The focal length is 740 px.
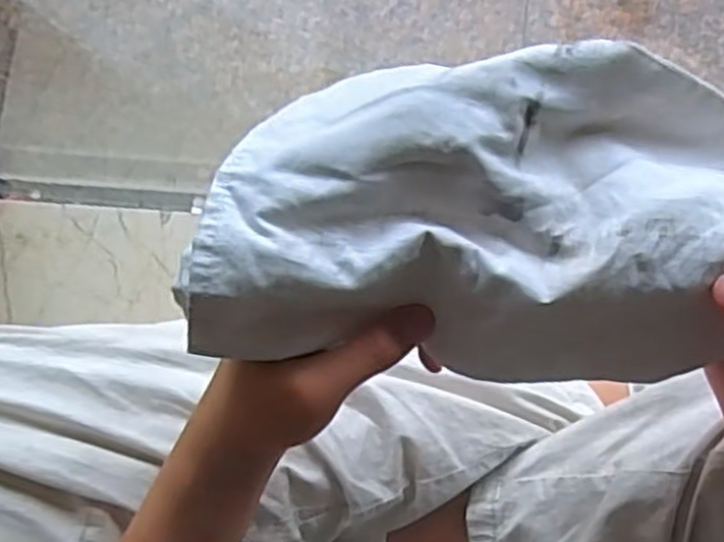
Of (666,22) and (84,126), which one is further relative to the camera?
(84,126)

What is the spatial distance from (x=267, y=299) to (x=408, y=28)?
2.589ft

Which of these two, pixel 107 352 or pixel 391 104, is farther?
pixel 107 352

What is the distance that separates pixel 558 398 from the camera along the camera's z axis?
49.4 cm

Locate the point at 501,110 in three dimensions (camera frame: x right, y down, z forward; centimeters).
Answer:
(5.5, -6.1, 27.9)

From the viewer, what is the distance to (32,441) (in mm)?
415

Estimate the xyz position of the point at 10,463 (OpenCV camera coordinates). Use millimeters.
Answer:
(-168, 97, 406)

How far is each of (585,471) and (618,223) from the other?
0.220 meters

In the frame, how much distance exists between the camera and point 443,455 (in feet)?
1.500

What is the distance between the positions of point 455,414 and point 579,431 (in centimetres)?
8.1

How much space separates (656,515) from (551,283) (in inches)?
8.07

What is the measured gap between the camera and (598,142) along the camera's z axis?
29.8cm

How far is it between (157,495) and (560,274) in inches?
8.13

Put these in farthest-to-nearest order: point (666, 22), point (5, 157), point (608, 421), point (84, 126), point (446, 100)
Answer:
point (84, 126)
point (666, 22)
point (5, 157)
point (608, 421)
point (446, 100)

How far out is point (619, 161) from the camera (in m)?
0.295

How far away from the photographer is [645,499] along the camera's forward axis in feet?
1.299

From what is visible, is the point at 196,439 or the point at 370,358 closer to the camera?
the point at 370,358

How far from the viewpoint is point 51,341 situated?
1.516 ft

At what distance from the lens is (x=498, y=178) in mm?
278

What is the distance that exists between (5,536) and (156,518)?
101 mm

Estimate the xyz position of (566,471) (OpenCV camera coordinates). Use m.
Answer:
(0.131, 0.127, 0.444)

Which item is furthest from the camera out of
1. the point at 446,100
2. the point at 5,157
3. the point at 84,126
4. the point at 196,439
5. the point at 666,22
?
the point at 84,126

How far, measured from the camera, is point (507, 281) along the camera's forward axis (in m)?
0.278
